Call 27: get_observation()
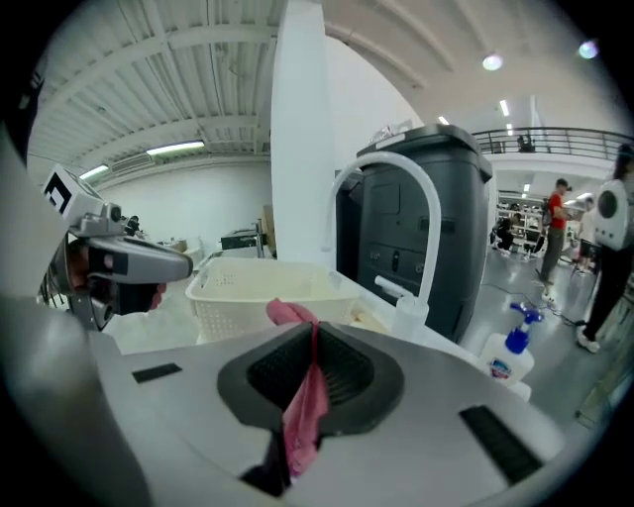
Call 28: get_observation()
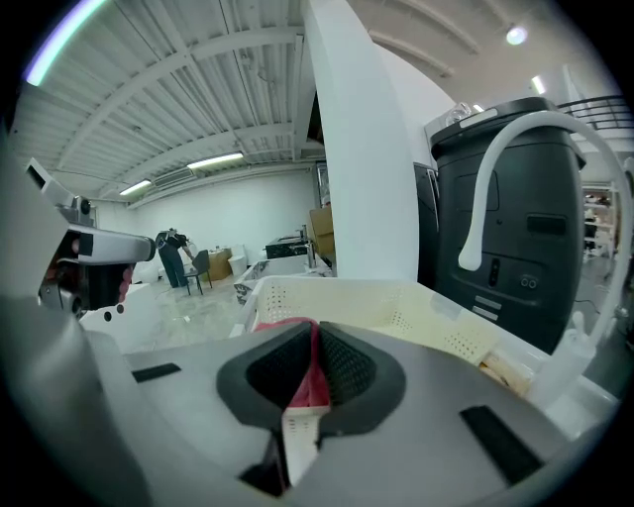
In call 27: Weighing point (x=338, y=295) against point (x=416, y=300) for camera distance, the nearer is point (x=416, y=300).
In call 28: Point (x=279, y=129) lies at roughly 87.0 inches from the camera.
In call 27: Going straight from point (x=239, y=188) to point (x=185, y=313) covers 120.7 inches.
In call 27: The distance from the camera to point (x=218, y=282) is 15.3 inches.
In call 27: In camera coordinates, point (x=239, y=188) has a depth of 133.0 inches.
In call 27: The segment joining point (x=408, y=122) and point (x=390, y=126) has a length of 58.1 inches.
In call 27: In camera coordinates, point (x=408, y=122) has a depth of 51.0 inches.
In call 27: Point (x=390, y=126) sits 20.0 inches from the camera.
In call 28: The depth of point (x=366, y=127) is 14.1 inches.
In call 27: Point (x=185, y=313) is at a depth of 57.6 inches.
